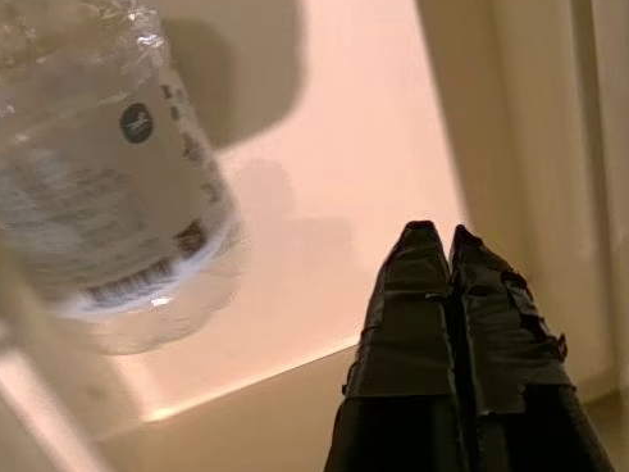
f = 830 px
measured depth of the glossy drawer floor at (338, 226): 12.6 inches
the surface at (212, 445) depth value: 13.4 inches
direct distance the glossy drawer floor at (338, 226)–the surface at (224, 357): 3.0 inches
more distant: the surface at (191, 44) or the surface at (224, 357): The surface at (224, 357)
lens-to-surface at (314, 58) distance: 11.0 inches
